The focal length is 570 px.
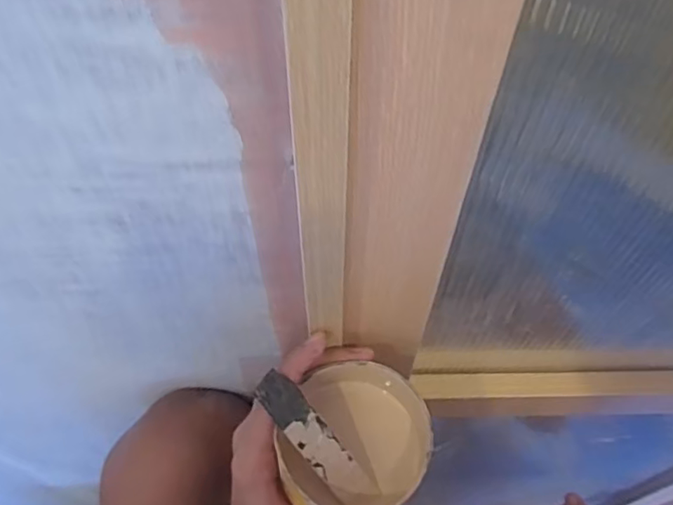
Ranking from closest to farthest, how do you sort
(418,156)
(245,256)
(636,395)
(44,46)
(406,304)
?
(44,46)
(418,156)
(245,256)
(406,304)
(636,395)

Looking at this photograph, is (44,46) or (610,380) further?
(610,380)

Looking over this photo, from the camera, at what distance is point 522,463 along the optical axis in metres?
1.14

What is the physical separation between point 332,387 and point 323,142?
20.3 centimetres

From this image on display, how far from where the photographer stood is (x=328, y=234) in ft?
0.81

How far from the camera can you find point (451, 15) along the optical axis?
170 millimetres

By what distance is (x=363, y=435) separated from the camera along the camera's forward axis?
348 millimetres

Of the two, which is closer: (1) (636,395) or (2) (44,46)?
(2) (44,46)

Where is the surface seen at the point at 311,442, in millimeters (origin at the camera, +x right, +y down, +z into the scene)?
(-13, 103, 318)

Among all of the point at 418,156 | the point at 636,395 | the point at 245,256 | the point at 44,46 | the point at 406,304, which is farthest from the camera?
the point at 636,395

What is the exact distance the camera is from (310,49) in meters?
0.16

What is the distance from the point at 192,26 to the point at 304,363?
193 millimetres

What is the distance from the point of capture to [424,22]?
6.76 inches

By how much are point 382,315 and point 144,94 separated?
19.5 centimetres

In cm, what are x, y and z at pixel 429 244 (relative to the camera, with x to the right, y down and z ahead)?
(4.6, -0.4, 27.9)

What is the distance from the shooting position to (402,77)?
0.624 feet

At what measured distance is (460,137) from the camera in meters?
0.21

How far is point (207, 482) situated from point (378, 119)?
310 millimetres

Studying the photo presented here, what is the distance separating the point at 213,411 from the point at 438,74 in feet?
1.07

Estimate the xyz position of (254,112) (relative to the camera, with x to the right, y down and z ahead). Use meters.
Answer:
(-0.031, -0.054, 0.213)

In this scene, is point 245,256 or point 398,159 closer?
point 398,159

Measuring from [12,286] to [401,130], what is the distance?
24.1 centimetres

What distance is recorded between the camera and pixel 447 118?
0.21 metres
